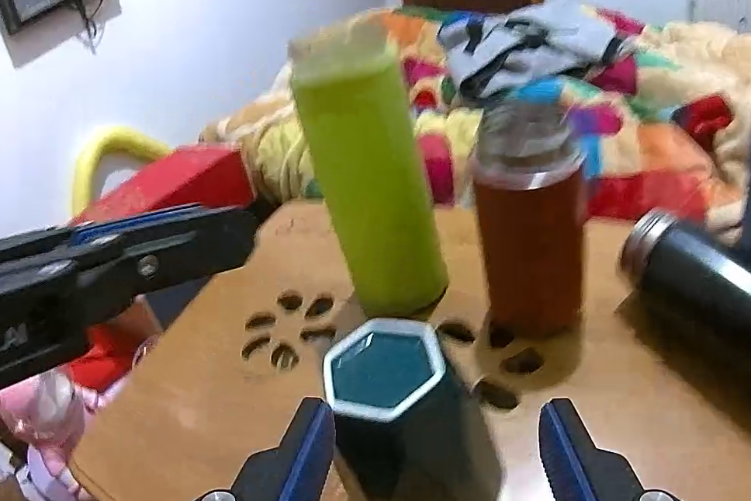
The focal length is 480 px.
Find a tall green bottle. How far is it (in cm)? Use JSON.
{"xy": [349, 90], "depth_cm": 21.9}
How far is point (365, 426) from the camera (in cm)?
15.3
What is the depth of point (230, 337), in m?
0.330
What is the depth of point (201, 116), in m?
1.461
